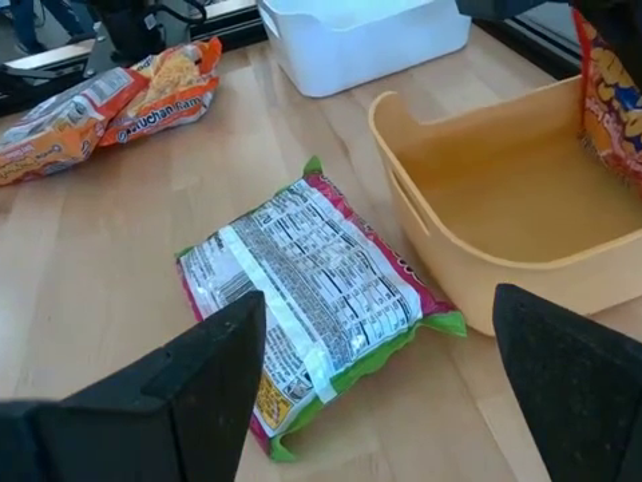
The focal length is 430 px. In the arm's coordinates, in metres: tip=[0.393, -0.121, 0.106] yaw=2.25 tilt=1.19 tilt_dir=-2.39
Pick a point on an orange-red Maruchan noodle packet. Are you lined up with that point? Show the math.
Orange-red Maruchan noodle packet: at (48, 142)
Spot straight below the gripper: (397, 468)
Offset right in the image ≈ -0.257 m
Offset up in the image ≈ 0.247 m
Image right, in the arm's axes = (cos(yaw), sin(yaw)) = (cos(2.25), sin(2.25)) = (-0.628, 0.778)
Image up, in the arm's axes = (-sin(yaw), cos(yaw)) = (-0.778, -0.628)
Move = offset right × image right + offset up × image up = -0.257 × (-0.628, 0.778) + 0.247 × (-0.778, -0.628) = (-0.031, -0.355) m
New position = tip + move = (0.393, -0.121) + (-0.031, -0.355) = (0.362, -0.476) m
Length of the move = √((-0.031)² + (-0.355)²) = 0.356 m
Lined up (within 0.02 m)? 0.356 ≥ 0.02, so no
